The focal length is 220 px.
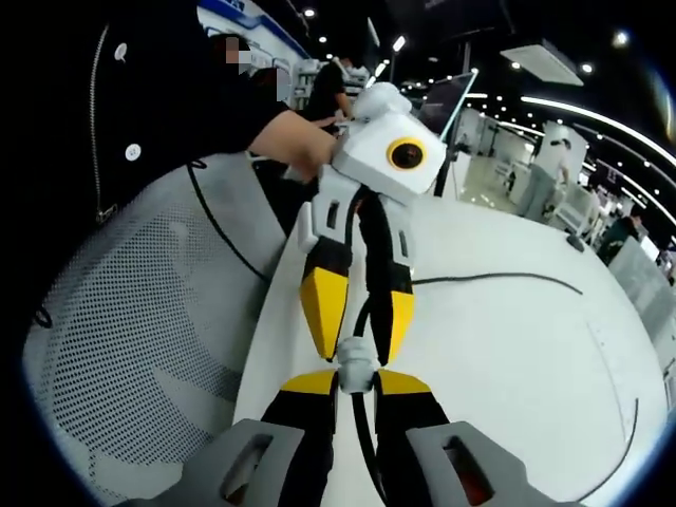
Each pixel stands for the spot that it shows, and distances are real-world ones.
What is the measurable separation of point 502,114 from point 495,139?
764mm

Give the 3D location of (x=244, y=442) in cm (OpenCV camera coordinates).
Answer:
(-3.0, 5.3, 4.4)

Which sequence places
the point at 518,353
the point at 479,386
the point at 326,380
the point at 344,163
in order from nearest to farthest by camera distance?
1. the point at 326,380
2. the point at 344,163
3. the point at 479,386
4. the point at 518,353

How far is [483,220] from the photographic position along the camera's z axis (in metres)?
0.50

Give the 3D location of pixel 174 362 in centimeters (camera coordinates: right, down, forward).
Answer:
(-14.6, 8.6, 13.5)

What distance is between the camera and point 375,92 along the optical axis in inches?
5.17

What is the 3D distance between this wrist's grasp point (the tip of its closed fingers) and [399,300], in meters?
0.05

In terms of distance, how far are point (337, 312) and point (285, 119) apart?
0.832 ft

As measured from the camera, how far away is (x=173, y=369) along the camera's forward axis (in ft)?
0.43

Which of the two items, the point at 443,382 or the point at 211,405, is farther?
the point at 443,382

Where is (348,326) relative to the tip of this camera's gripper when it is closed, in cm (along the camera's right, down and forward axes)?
(-0.2, 0.8, 10.6)

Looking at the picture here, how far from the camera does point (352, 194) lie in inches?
6.48

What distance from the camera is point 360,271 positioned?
0.30 m

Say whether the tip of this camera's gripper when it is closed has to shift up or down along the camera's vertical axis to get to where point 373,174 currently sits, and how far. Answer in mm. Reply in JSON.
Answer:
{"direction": "up", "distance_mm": 127}

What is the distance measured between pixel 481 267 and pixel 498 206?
11.042 feet

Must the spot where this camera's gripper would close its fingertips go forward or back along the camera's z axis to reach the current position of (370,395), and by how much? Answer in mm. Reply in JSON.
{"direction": "forward", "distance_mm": 47}

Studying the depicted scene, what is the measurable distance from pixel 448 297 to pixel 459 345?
0.254ft

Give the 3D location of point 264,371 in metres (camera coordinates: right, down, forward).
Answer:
(-0.075, 0.102, 0.180)

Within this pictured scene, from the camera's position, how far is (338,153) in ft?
0.51

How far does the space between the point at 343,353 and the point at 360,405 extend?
0.102 ft

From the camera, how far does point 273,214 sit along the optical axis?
1.107ft

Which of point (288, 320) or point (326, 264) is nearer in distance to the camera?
point (326, 264)

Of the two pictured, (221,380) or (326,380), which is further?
(221,380)

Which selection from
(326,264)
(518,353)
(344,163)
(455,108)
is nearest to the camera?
(326,264)

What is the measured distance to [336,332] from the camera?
11.8 centimetres

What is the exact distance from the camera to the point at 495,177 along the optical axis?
3605 mm

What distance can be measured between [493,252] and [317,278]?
15.92 inches
